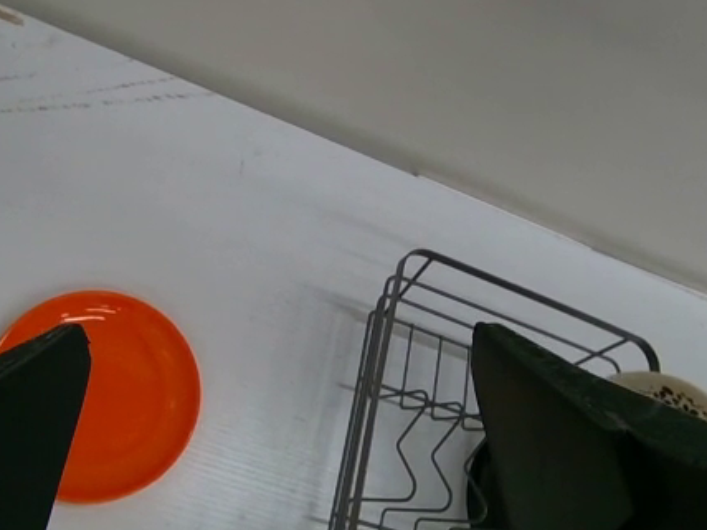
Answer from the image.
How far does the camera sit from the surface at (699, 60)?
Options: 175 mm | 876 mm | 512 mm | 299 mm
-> 512 mm
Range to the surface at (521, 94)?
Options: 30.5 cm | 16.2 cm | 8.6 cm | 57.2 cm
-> 57.2 cm
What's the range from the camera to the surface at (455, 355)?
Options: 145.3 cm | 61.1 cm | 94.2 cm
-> 61.1 cm
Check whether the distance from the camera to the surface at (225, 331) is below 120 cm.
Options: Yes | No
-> Yes
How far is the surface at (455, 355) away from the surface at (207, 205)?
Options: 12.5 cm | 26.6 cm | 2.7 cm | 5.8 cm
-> 26.6 cm
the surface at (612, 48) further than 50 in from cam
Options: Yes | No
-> No
